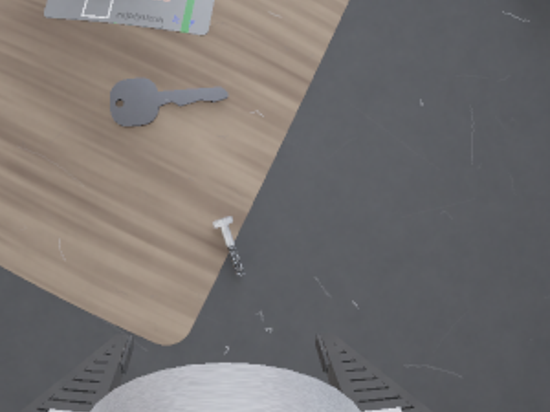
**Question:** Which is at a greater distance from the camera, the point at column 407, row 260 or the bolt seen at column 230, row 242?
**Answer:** the point at column 407, row 260

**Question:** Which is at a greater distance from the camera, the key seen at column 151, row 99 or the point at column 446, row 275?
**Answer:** the point at column 446, row 275

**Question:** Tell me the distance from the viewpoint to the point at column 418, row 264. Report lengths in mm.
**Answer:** 222 millimetres

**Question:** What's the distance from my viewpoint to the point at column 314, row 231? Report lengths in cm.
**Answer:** 20.8 centimetres

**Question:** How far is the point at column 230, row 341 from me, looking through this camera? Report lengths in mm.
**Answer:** 199 millimetres

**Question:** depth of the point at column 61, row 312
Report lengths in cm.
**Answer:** 18.0 centimetres

